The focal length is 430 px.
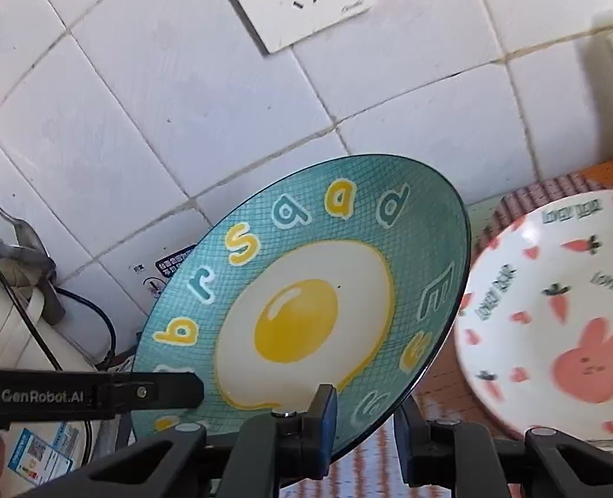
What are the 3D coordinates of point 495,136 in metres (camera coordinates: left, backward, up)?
(-0.157, -0.343, 0.100)

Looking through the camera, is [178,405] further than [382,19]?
No

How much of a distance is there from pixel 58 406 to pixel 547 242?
0.299 metres

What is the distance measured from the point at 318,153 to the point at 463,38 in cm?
15.4

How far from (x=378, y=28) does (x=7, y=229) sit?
1.436 ft

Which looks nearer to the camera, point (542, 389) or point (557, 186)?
point (542, 389)

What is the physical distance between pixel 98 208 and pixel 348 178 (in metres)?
0.306

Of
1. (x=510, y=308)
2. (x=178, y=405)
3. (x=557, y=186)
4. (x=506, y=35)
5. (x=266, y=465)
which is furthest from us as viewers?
(x=557, y=186)

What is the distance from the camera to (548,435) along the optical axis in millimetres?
77

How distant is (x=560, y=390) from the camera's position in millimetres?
198

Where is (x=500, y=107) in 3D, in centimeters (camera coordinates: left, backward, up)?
(-15.6, -32.7, 12.2)

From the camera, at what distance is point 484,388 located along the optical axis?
206 millimetres

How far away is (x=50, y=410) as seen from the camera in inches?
5.65

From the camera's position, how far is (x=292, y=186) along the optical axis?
0.807 feet

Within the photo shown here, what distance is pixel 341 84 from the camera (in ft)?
1.096

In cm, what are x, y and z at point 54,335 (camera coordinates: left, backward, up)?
(28.9, -43.2, -8.8)

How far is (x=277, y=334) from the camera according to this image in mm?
206

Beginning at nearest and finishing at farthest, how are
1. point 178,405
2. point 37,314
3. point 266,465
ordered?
1. point 266,465
2. point 178,405
3. point 37,314

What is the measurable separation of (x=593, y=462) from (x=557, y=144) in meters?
0.347

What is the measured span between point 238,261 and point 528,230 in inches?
7.57

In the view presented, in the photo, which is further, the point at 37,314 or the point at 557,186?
the point at 37,314

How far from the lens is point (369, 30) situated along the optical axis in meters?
0.305

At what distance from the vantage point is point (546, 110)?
322mm
